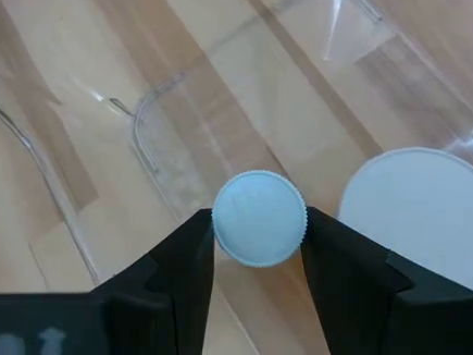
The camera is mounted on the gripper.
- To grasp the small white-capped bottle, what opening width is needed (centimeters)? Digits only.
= 2.5
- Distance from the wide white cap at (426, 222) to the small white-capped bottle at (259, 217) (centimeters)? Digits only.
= 8.2
